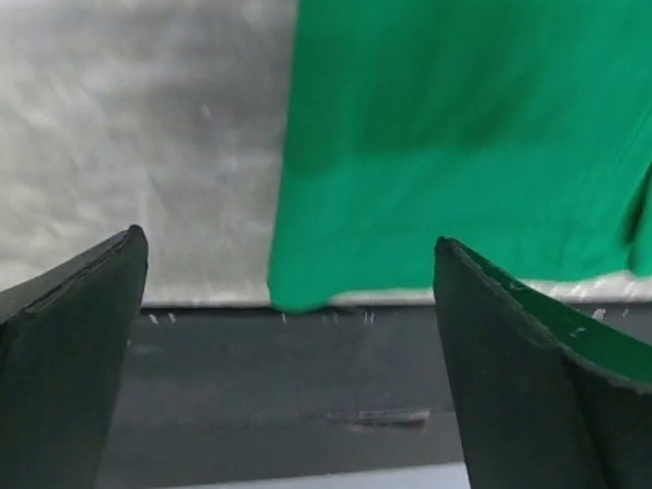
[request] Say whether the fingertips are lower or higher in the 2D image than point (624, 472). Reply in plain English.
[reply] The fingertips are higher in the 2D image.
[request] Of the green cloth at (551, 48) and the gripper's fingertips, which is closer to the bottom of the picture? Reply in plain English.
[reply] The gripper's fingertips are closer to the bottom edge than the green cloth at (551, 48).
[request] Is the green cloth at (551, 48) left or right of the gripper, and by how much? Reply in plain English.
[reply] It's 2.8 inches to the right.
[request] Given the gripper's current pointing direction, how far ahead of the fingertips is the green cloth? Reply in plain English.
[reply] Looks like 2.1 inches.
